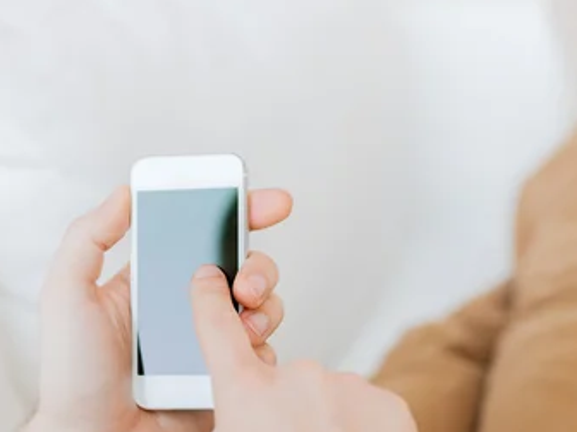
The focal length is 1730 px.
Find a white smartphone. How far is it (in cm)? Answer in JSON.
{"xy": [169, 263], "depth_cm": 82.9}
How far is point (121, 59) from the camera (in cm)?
101.0
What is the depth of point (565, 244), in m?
1.09
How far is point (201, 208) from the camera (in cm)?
82.7
